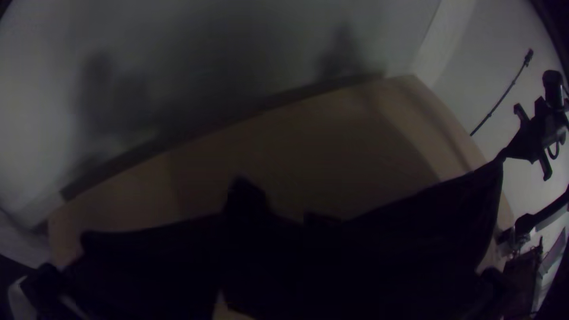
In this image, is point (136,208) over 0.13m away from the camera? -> yes
